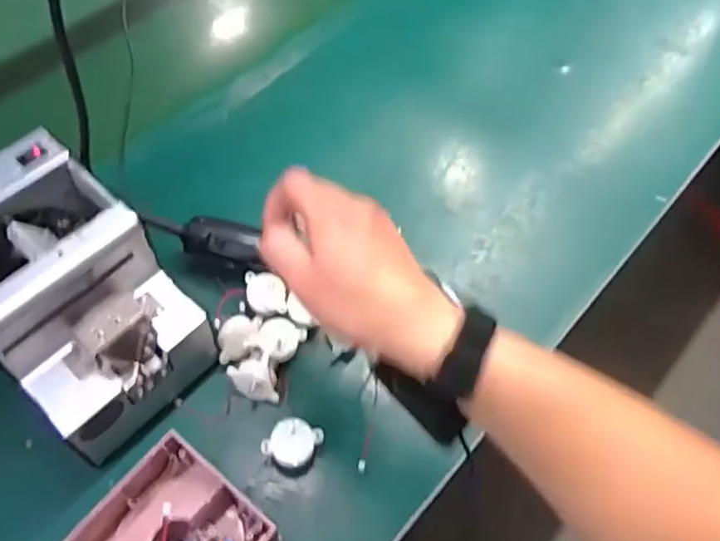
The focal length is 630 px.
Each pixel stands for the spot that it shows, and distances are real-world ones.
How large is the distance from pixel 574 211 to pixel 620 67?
19.8cm

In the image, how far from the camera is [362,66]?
2.851 ft

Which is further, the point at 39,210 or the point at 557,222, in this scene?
the point at 557,222

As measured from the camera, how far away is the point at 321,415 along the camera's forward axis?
0.507 m

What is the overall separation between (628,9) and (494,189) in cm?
28.5

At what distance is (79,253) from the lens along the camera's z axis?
40.5 centimetres

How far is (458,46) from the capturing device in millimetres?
870

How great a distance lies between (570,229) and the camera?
90.1cm

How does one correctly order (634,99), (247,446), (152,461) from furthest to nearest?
1. (634,99)
2. (247,446)
3. (152,461)

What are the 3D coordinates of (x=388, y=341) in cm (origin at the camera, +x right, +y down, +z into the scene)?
(1.5, 3.8, 35.0)

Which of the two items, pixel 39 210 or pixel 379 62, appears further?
pixel 379 62

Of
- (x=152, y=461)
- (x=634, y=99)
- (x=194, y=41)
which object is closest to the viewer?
(x=152, y=461)

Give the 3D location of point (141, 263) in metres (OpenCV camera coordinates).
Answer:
(-0.162, -0.005, 0.456)

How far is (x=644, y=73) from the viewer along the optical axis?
836 millimetres

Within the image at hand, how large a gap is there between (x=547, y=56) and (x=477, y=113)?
11.8cm

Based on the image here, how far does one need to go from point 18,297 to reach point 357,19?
624 millimetres

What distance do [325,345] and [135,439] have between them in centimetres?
16.6

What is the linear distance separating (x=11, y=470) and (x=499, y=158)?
0.710m

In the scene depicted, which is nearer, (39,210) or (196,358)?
(39,210)

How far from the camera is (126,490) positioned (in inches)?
17.14

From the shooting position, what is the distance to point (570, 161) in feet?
2.918

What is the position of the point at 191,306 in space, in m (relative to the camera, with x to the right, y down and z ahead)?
(-0.126, 0.026, 0.463)

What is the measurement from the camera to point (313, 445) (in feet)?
1.546
